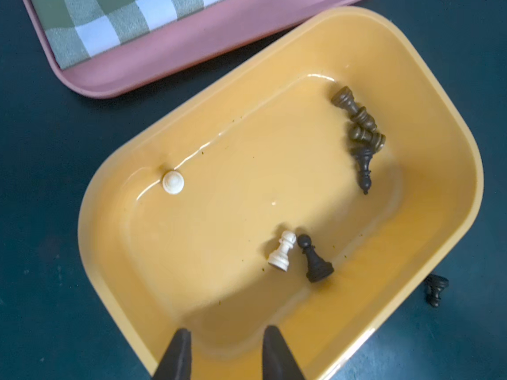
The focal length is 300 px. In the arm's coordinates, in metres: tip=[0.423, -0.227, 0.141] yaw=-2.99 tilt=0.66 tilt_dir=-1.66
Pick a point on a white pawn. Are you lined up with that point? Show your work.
White pawn: at (278, 259)
Where the gripper would land, going straight down: (194, 287)
Error right in the picture ≈ 0.060 m
Error up in the picture ≈ 0.019 m
Picture right, in the arm's axes = (cos(yaw), sin(yaw)) = (cos(-2.99), sin(-2.99)) = (-0.989, -0.151)
Picture up, in the arm's axes = (-sin(yaw), cos(yaw)) = (0.151, -0.989)
Move = error right × picture right + error up × picture up = 0.060 × (-0.989, -0.151) + 0.019 × (0.151, -0.989) = (-0.056, -0.028) m
Goal = tip + move = (0.423, -0.227) + (-0.056, -0.028) = (0.367, -0.255) m
Distance to move = √((-0.056)² + (-0.028)²) = 0.063 m
Lined up (within 0.02 m)? 0.063 ≥ 0.02, so no
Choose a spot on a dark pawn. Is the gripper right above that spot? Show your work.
Dark pawn: at (319, 268)
Where the gripper would land, going straight down: (194, 287)
Error right in the picture ≈ 0.091 m
Error up in the picture ≈ 0.012 m
Picture right, in the arm's axes = (cos(yaw), sin(yaw)) = (cos(-2.99), sin(-2.99)) = (-0.989, -0.151)
Picture up, in the arm's axes = (-sin(yaw), cos(yaw)) = (0.151, -0.989)
Move = error right × picture right + error up × picture up = 0.091 × (-0.989, -0.151) + 0.012 × (0.151, -0.989) = (-0.088, -0.026) m
Goal = tip + move = (0.423, -0.227) + (-0.088, -0.026) = (0.335, -0.253) m
Distance to move = √((-0.088)² + (-0.026)²) = 0.092 m
Lined up (within 0.02 m)? 0.092 ≥ 0.02, so no
